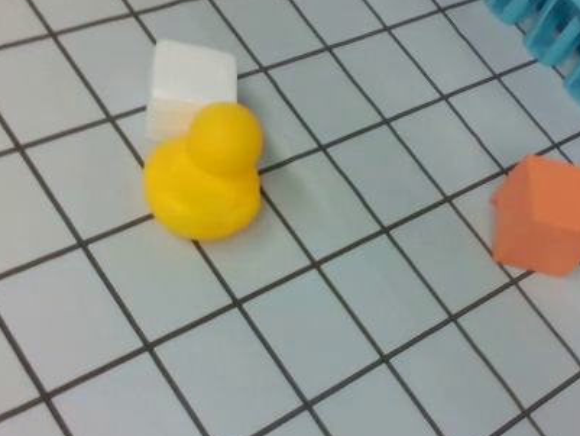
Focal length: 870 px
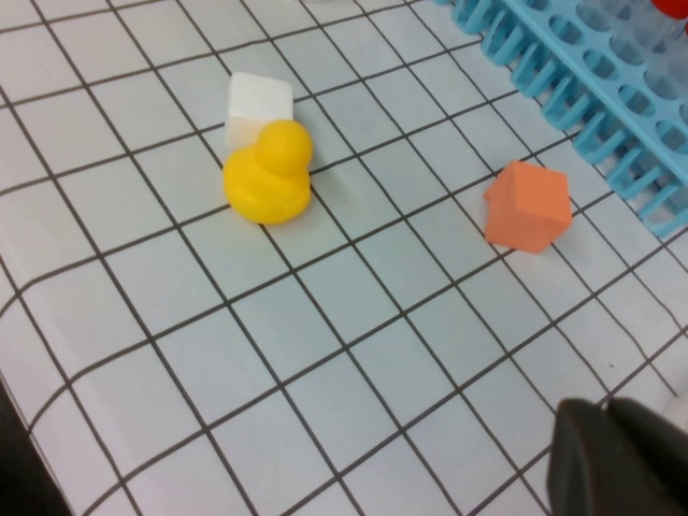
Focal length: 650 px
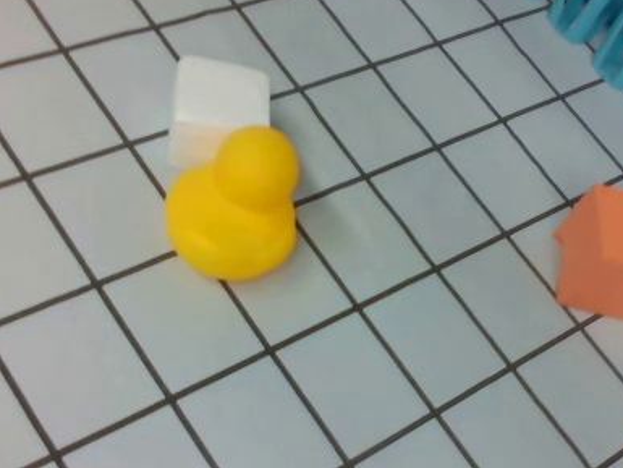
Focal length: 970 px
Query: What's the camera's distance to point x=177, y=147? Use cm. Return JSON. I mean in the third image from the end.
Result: {"value_cm": 34.5}
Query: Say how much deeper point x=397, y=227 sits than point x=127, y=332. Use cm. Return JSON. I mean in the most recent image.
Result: {"value_cm": 5.7}
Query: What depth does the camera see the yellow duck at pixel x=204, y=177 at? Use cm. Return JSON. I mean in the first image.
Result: {"value_cm": 33.6}
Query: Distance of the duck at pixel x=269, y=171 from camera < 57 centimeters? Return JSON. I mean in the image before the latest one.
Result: {"value": true}
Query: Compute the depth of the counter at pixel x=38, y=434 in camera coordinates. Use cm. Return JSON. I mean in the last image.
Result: {"value_cm": 30.0}
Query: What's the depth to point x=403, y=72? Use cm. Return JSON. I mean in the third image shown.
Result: {"value_cm": 43.2}
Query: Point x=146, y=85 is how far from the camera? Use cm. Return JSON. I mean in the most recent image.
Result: {"value_cm": 38.9}
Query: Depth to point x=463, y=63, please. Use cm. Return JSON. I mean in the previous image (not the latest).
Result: {"value_cm": 45.3}
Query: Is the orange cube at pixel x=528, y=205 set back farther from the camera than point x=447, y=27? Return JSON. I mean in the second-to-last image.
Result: {"value": false}
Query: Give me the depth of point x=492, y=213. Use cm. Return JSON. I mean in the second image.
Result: {"value_cm": 38.1}
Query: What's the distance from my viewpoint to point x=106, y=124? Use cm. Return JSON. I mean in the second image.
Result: {"value_cm": 34.5}
